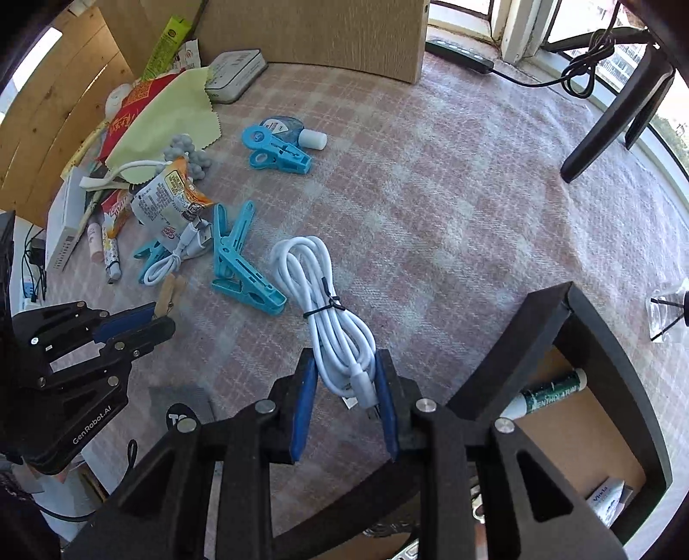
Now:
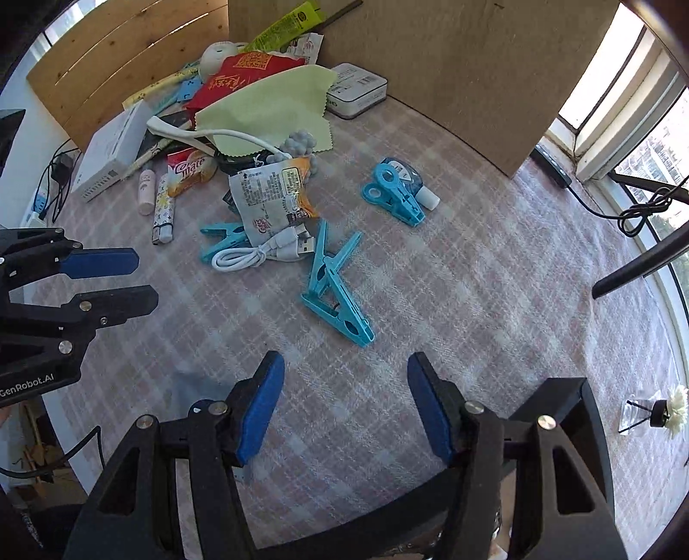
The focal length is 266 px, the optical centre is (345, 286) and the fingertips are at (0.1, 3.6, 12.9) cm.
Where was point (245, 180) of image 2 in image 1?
[141, 201]
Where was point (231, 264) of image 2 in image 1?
[157, 276]
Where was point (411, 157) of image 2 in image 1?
[296, 108]
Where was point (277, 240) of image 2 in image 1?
[183, 240]
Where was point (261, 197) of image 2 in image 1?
[156, 208]
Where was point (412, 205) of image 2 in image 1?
[293, 153]
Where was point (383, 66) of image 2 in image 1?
[253, 38]
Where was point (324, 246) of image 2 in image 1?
[222, 228]
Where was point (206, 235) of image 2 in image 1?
[141, 259]
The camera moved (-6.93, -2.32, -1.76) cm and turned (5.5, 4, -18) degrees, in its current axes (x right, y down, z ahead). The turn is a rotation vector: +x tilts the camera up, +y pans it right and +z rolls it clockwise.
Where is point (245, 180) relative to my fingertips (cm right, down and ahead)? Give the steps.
Same point in image 1: (141, 201)
Lens distortion: too large to triangulate
Depth by eye ≈ 15.8 cm
Right of the camera ≈ -6.6 cm
Down from the camera ≈ -7.1 cm
Offset = (right, down, depth) − fingertips = (-6.6, -7.1, 15.8) − (0.1, 3.6, 12.9) = (-6.7, -10.7, 2.9) cm
Is that point where the fingertips would close? no
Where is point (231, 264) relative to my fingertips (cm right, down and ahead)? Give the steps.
Same point in image 1: (157, 276)
Lens distortion: too large to triangulate
Depth by eye ≈ 18.4 cm
Right of the camera ≈ -8.4 cm
Down from the camera ≈ -1.6 cm
Offset = (right, down, depth) − fingertips = (-8.4, -1.6, 18.4) − (0.1, 3.6, 12.9) = (-8.5, -5.2, 5.5) cm
Is that point where the fingertips would close? no
